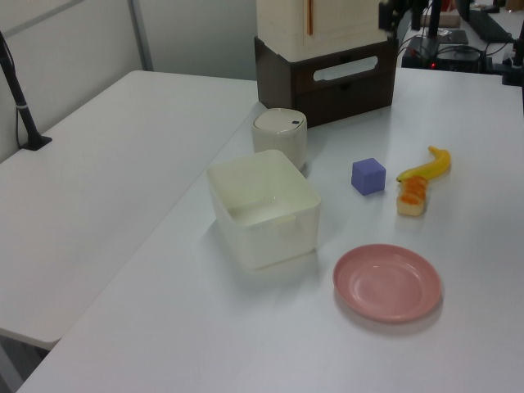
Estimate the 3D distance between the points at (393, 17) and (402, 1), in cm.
3.6
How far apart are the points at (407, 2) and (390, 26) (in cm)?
5.9
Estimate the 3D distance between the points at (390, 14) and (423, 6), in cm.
12.3
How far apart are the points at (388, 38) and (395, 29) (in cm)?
2.7
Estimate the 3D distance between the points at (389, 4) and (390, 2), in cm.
1.3
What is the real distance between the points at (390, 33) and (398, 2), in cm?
6.7
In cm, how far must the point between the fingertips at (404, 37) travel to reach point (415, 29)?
3.9
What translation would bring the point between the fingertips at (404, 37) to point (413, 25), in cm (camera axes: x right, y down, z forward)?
2.4, -3.0, 1.2
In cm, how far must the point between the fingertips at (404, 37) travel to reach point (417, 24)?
4.2
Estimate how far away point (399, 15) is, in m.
1.06
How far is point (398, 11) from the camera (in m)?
1.07
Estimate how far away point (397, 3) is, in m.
1.05
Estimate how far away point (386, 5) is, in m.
1.03
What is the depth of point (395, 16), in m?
1.07
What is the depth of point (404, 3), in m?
1.05
